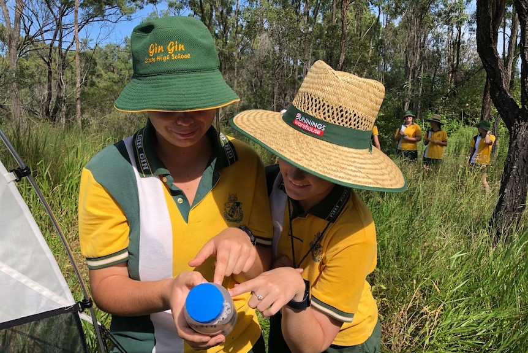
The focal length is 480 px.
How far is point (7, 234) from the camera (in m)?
1.00
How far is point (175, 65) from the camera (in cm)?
104.0
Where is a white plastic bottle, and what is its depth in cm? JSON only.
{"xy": [210, 309], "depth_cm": 86.4}
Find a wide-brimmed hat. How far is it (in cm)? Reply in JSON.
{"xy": [328, 131], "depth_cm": 114.1}
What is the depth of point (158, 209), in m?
1.06
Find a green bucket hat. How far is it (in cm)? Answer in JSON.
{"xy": [174, 69], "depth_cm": 104.1}
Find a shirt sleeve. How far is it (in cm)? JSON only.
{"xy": [100, 224], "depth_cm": 103.3}
